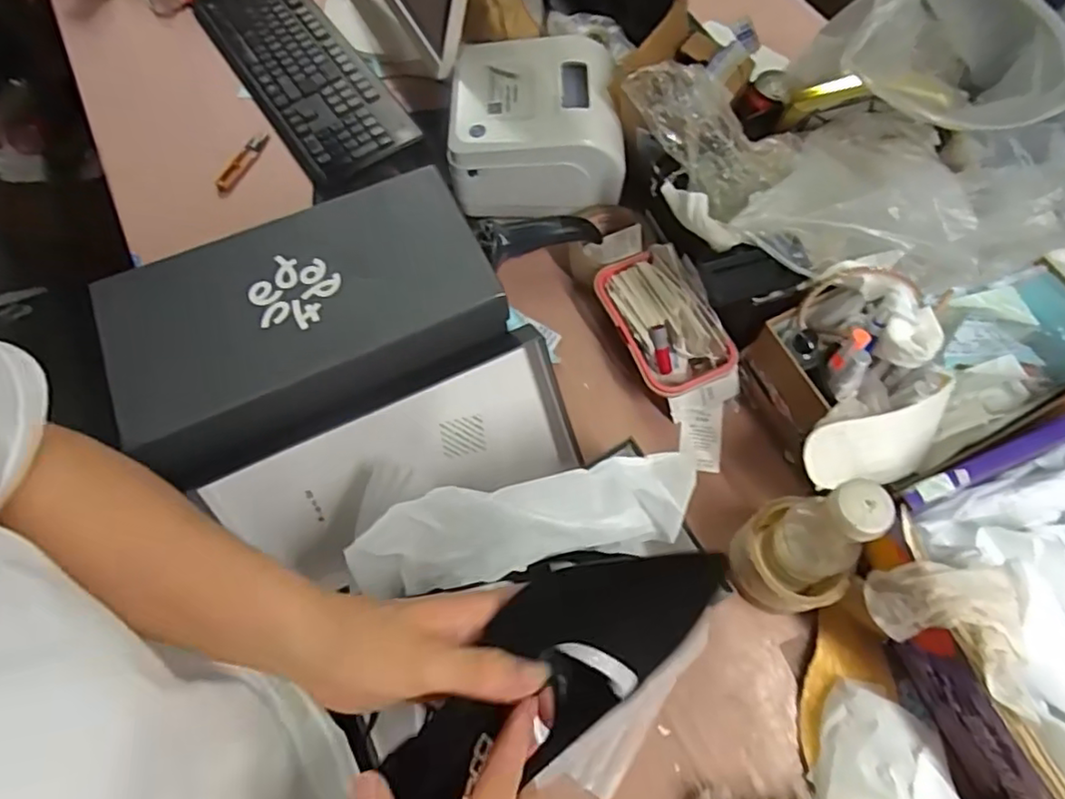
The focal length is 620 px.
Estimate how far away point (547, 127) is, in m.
0.674
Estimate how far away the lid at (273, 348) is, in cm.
52.5
